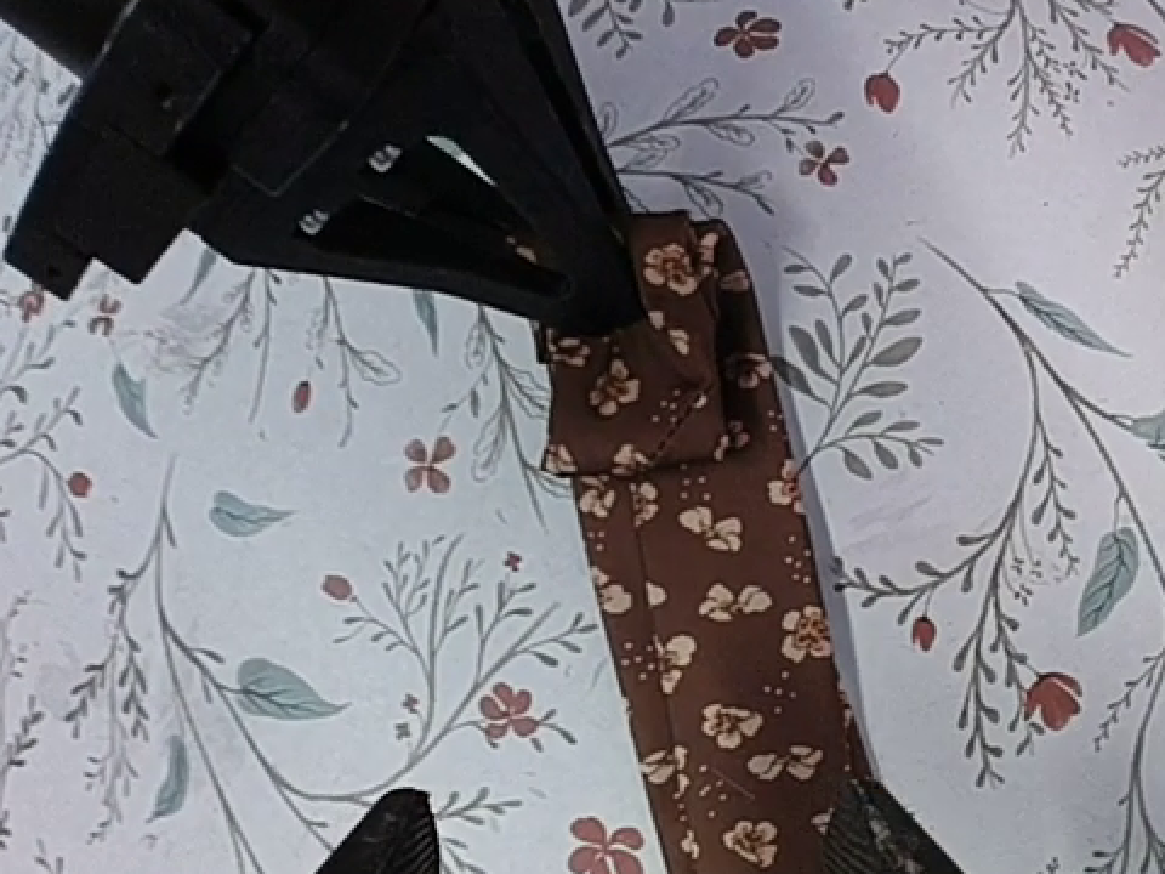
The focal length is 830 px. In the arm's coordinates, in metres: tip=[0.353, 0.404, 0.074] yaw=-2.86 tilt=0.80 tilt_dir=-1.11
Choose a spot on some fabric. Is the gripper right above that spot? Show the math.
Fabric: at (668, 413)
Spot straight below the gripper: (684, 769)
Offset right in the image ≈ 0.000 m
Offset up in the image ≈ 0.066 m
Image right, in the arm's axes = (cos(yaw), sin(yaw)) = (cos(-2.86), sin(-2.86)) = (-0.961, -0.278)
Image up, in the arm's axes = (-sin(yaw), cos(yaw)) = (0.278, -0.961)
Move = offset right · image right + offset up · image up = 0.000 · (-0.961, -0.278) + 0.066 · (0.278, -0.961) = (0.018, -0.063) m
Target = tip + move = (0.353, 0.404) + (0.018, -0.063) = (0.371, 0.341) m
Distance to move = √(0.018² + (-0.063)²) = 0.066 m
Lined up (within 0.02 m)? 0.066 ≥ 0.02, so no
